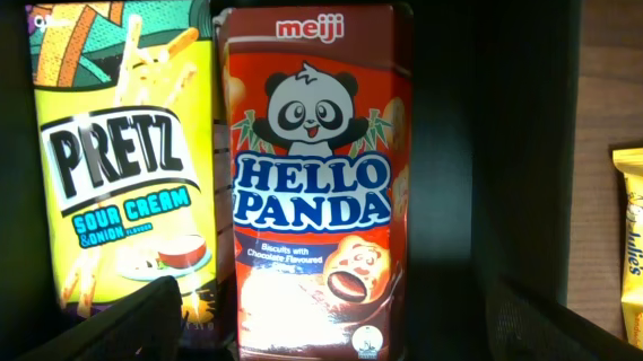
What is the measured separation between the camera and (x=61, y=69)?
149mm

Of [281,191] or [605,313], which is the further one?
[605,313]

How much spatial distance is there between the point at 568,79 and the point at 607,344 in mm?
67

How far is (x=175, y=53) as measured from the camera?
144 mm

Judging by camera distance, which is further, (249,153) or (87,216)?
(87,216)

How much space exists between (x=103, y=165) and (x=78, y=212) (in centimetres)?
2.3

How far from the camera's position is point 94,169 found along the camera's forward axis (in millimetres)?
151

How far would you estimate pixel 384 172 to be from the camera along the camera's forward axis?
130 millimetres

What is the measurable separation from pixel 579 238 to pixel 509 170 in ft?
0.252

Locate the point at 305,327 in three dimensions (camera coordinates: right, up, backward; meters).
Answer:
(-0.006, -0.054, -0.136)

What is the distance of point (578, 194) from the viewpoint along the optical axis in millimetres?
171

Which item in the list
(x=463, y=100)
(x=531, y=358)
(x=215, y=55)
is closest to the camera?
(x=531, y=358)

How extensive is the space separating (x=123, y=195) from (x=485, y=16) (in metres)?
0.169

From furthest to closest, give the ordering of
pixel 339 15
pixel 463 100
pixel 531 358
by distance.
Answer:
pixel 463 100 → pixel 339 15 → pixel 531 358

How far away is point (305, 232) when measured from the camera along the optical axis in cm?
13.1

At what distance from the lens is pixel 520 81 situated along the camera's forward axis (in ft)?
0.396

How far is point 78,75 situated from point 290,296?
0.403ft

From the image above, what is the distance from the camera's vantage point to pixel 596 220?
0.172 m

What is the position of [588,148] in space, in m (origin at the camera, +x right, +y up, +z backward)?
(0.125, 0.015, -0.167)

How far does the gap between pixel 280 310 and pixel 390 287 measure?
0.135 ft

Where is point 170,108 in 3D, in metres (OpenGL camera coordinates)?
(-0.060, 0.029, -0.146)

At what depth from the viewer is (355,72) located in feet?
0.413
